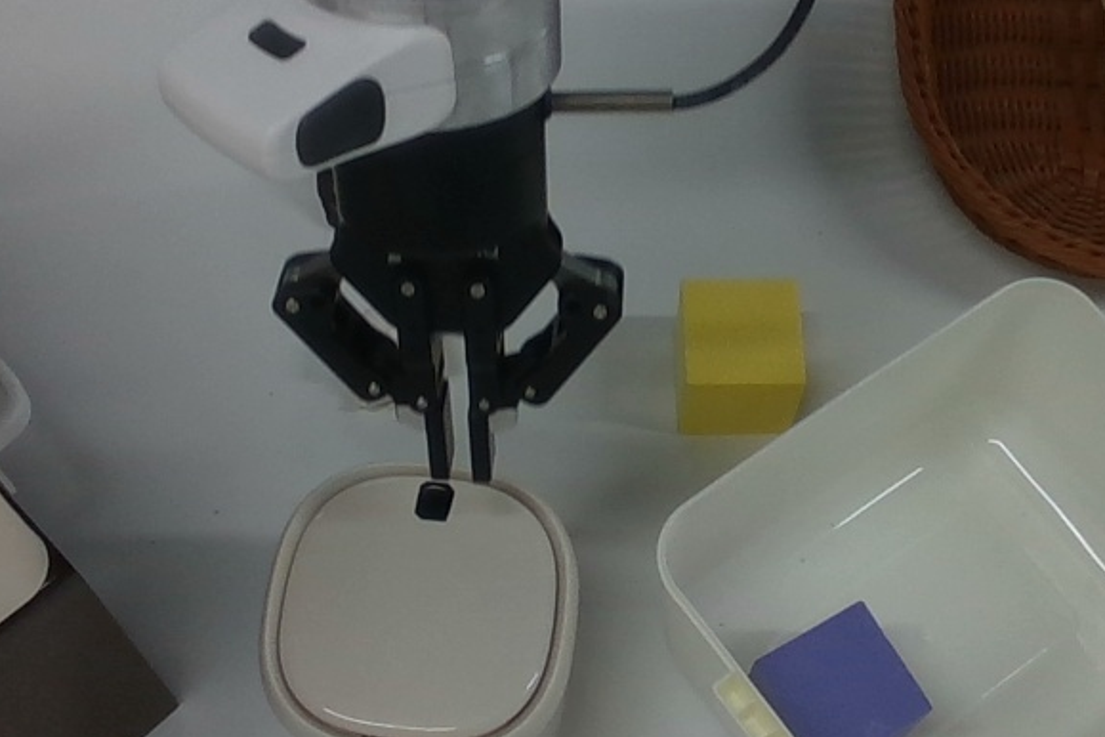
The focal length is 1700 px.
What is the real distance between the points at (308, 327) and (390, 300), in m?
0.03
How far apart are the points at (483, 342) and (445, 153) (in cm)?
9.6
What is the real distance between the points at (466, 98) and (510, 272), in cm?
9.4
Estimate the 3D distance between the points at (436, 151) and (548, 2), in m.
0.06
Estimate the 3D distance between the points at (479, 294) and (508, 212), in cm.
4.3
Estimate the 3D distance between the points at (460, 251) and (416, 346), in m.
0.06
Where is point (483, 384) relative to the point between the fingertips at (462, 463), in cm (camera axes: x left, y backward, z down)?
-1.1, 4.3, -3.2
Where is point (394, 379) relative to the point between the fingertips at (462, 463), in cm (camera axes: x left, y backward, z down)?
2.4, 3.6, -3.4
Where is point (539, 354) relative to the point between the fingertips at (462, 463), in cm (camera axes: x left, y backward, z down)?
-3.2, 3.2, -4.4
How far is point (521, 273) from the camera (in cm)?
61.4
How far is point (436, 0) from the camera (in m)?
0.51
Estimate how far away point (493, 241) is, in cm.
58.1
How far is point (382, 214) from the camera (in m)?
0.57
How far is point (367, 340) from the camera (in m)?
0.66
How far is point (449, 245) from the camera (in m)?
0.58
